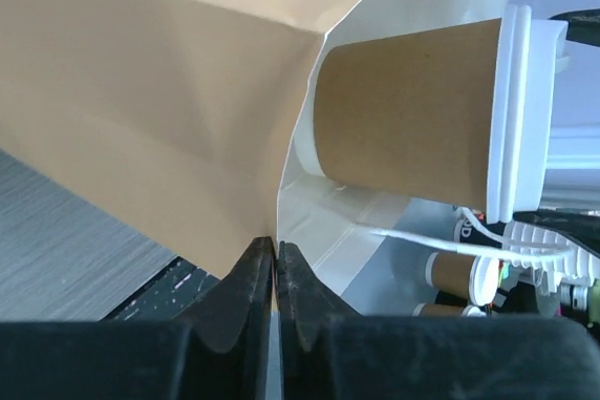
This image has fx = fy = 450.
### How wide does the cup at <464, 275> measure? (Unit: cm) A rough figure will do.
7 cm

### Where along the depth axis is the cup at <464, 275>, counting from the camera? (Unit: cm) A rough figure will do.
75 cm

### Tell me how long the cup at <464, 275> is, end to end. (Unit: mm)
118 mm

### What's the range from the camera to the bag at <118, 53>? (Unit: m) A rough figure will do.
0.13 m

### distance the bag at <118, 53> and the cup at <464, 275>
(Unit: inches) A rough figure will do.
29 in

